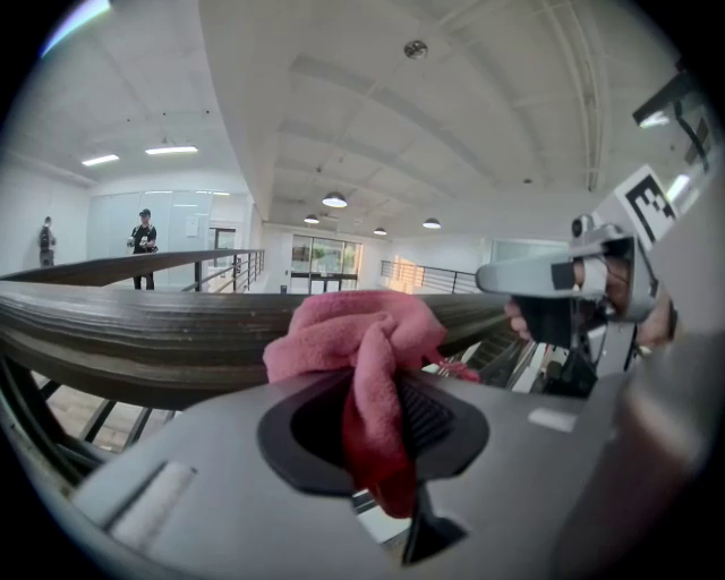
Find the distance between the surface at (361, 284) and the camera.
About 876.3 centimeters.
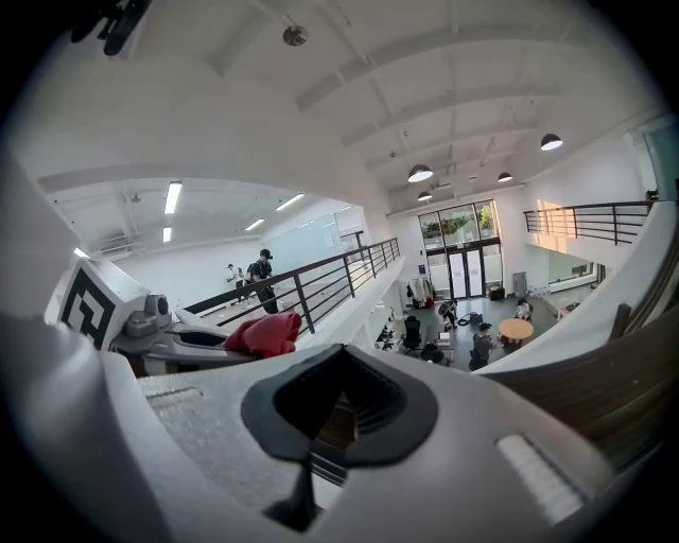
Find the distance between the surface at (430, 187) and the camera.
About 547.9 centimeters.
